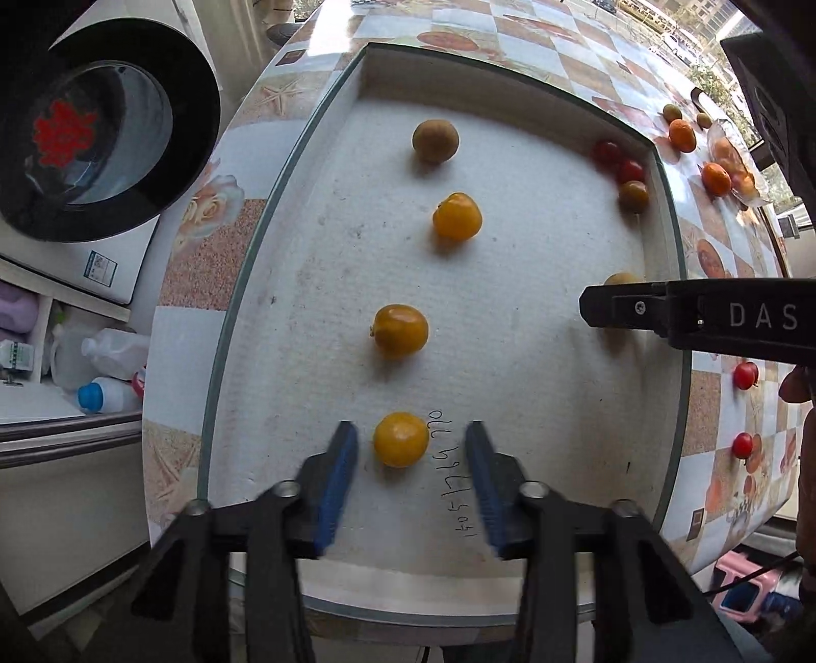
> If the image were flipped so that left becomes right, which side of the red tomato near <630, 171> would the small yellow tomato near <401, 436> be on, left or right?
right
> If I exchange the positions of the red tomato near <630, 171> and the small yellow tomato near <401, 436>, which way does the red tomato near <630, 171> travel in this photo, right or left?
left
